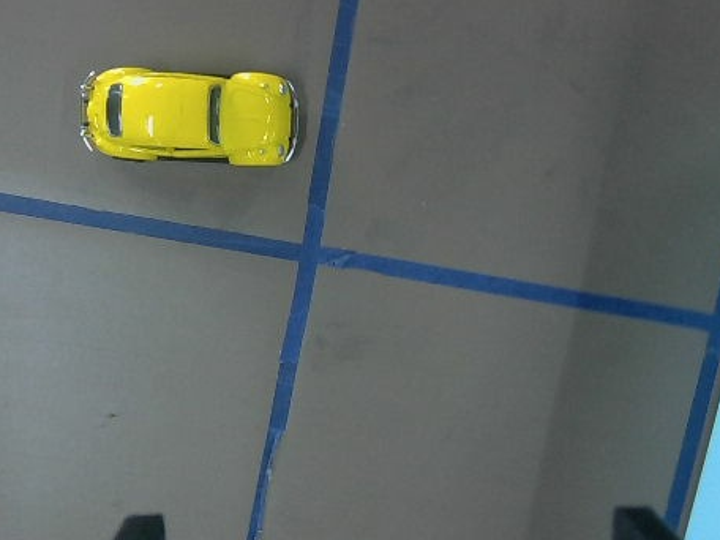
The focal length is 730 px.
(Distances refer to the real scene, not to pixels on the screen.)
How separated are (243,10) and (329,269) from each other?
148 mm

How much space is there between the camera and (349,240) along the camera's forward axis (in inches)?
16.16

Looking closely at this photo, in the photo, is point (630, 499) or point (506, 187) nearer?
point (506, 187)

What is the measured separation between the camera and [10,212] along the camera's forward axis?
397 millimetres

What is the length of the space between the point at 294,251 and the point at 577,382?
179 millimetres

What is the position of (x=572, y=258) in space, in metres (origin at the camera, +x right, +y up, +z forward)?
(0.119, 0.007, 0.418)

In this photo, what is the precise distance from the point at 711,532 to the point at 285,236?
287 millimetres

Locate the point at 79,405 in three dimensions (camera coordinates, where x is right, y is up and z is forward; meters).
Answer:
(-0.160, -0.077, 0.413)

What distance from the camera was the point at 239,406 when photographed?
0.42 meters

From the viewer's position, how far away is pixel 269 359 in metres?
0.42

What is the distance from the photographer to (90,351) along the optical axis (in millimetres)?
409

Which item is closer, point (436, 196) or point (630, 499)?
point (436, 196)

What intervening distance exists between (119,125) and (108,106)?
0.01 metres

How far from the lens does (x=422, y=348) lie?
0.42 m

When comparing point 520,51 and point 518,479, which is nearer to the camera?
point 520,51

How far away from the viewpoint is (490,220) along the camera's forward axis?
413 mm

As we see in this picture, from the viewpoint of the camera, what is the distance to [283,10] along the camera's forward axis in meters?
0.39

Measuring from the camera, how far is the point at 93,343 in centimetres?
40.9

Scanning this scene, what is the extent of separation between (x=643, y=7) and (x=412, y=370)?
23.6 centimetres

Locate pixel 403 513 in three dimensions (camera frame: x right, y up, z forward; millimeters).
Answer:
(25, -143, 433)

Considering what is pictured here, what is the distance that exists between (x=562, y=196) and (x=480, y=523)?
0.20 meters
